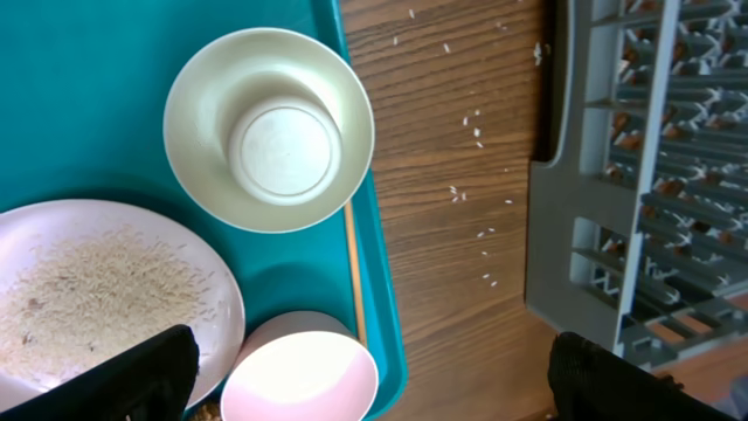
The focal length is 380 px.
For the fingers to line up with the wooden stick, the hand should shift 16 mm to the left.
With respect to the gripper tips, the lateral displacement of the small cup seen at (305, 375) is 61 mm to the left.
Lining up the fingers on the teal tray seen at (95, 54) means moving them 165 mm to the left and 58 mm up.
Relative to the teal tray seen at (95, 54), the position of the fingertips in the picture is lower.
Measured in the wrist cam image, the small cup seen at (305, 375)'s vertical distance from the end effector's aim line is 209 mm down.
